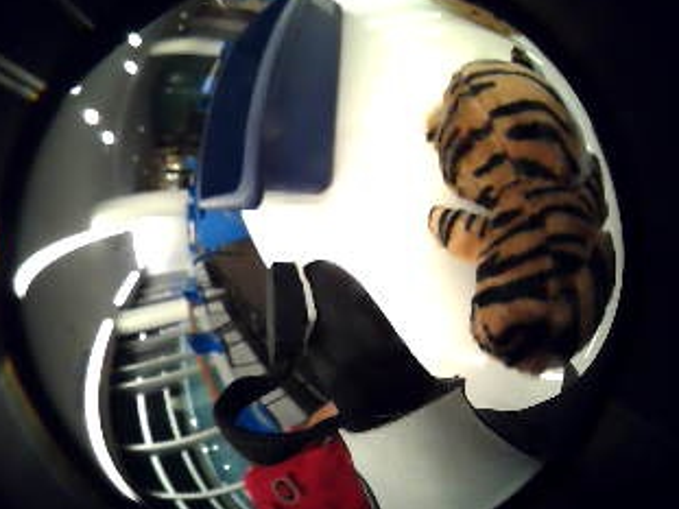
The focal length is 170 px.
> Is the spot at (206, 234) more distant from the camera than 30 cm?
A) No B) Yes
B)
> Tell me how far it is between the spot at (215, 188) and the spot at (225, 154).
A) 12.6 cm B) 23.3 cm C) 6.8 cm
C)
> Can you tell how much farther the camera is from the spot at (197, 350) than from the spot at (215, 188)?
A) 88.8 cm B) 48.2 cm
A)
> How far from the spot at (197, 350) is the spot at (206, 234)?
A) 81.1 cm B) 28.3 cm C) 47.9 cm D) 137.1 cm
D)
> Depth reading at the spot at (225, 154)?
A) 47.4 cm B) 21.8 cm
B)
